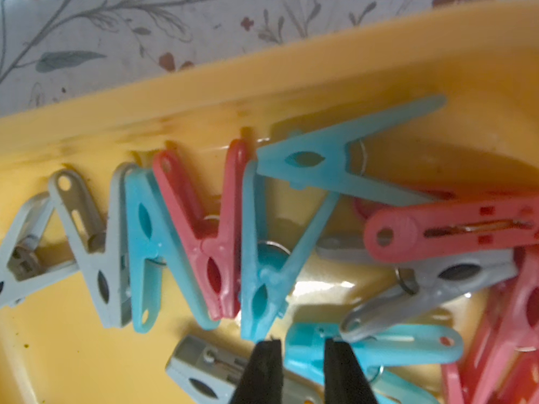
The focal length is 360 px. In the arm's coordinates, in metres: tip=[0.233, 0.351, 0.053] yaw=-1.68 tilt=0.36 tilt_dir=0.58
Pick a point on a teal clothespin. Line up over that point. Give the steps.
Teal clothespin: pixel (393, 343)
Where the gripper would land: (326, 293)
Error right in the picture ≈ 0.023 m
Error up in the picture ≈ -0.010 m
Picture right, in the arm's axes = (cos(yaw), sin(yaw)) = (cos(-1.68), sin(-1.68)) = (-0.109, -0.994)
Picture up, in the arm's axes = (-sin(yaw), cos(yaw)) = (0.994, -0.109)
Move = error right × picture right + error up × picture up = 0.023 × (-0.109, -0.994) + (-0.010) × (0.994, -0.109) = (-0.012, -0.022) m
New position = tip + move = (0.233, 0.351) + (-0.012, -0.022) = (0.221, 0.329) m
Distance to move = √((-0.012)² + (-0.022)²) = 0.025 m
Lined up already (within 0.02 m)? 0.025 ≥ 0.02, so no
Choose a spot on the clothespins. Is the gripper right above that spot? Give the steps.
Clothespins: pixel (269, 267)
Where the gripper would land: (326, 293)
Error right in the picture ≈ -0.017 m
Error up in the picture ≈ 0.012 m
Picture right, in the arm's axes = (cos(yaw), sin(yaw)) = (cos(-1.68), sin(-1.68)) = (-0.109, -0.994)
Picture up, in the arm's axes = (-sin(yaw), cos(yaw)) = (0.994, -0.109)
Move = error right × picture right + error up × picture up = -0.017 × (-0.109, -0.994) + 0.012 × (0.994, -0.109) = (0.014, 0.016) m
New position = tip + move = (0.233, 0.351) + (0.014, 0.016) = (0.247, 0.367) m
Distance to move = √(0.014² + 0.016²) = 0.021 m
Lined up (within 0.02 m)? 0.021 ≥ 0.02, so no
